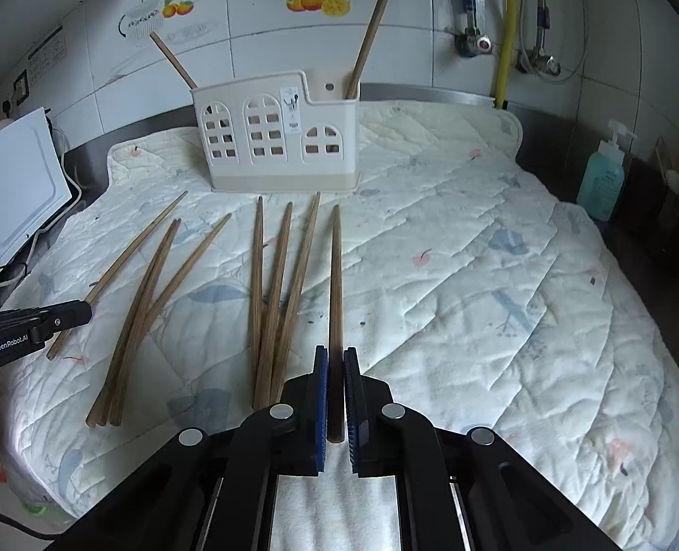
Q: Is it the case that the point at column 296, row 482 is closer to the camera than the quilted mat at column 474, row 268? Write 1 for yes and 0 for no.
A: 1
